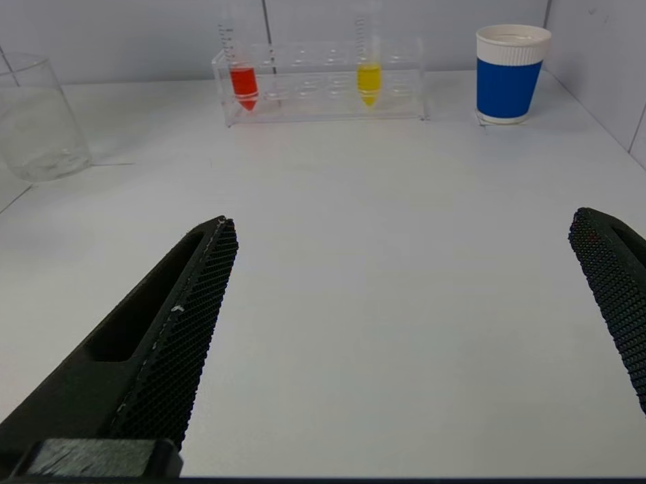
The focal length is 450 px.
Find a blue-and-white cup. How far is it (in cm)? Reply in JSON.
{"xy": [512, 43], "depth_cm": 44.3}
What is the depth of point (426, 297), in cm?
29.7
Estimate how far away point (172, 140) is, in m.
0.503
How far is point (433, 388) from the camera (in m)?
0.243
